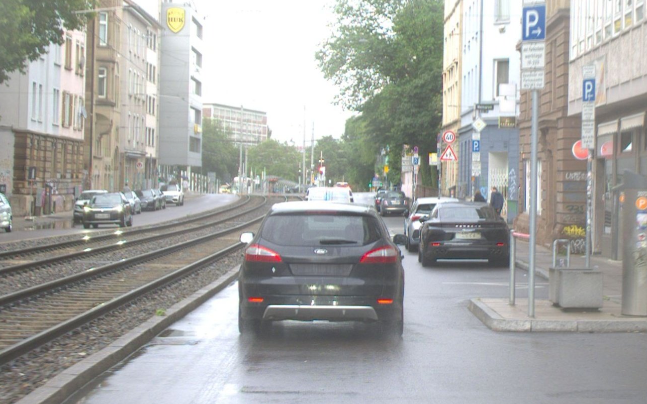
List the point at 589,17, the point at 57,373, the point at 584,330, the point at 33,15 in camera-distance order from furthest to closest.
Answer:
the point at 33,15
the point at 589,17
the point at 584,330
the point at 57,373

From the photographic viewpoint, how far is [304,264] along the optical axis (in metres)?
17.6

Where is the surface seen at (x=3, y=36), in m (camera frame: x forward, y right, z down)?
(63.97, -11.81, -6.04)

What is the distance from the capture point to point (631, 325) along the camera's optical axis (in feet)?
64.7

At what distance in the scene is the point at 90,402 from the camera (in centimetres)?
1305

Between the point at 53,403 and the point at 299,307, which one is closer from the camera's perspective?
the point at 53,403

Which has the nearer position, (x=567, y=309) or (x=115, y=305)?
(x=567, y=309)

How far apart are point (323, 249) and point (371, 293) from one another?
0.66 m

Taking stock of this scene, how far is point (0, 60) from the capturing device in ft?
236

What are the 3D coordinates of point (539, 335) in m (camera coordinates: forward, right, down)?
(19.74, 2.48, 1.53)

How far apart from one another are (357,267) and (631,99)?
19948 millimetres

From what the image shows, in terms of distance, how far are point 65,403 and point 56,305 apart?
40.4ft

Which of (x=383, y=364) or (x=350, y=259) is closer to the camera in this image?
(x=383, y=364)

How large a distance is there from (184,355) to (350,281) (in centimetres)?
195

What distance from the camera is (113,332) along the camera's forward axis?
19313 millimetres

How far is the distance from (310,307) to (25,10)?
47.8 m

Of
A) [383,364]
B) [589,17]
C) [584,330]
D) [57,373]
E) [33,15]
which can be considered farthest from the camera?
[33,15]

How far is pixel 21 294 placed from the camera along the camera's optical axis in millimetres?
25736

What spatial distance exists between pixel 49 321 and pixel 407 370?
733cm

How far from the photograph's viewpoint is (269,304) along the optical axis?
58.0 feet

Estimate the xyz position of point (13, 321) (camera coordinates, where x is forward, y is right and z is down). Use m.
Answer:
(21.29, -3.81, 1.46)

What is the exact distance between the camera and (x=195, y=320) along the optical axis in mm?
21022

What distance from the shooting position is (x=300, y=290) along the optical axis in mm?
17579
